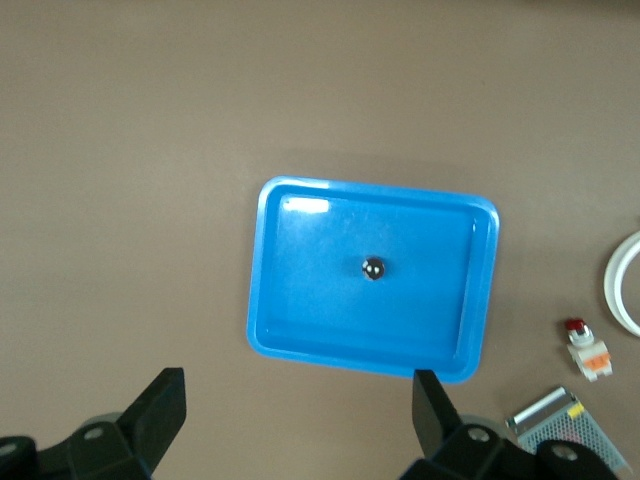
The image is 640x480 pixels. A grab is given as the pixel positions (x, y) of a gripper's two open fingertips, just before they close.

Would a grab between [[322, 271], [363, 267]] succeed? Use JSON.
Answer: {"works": false, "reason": "finger_hits_object"}

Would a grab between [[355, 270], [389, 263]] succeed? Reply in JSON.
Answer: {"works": true}

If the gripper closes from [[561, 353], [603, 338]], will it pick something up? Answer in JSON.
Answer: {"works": true}

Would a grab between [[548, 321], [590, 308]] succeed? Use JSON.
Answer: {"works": false, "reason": "slips"}

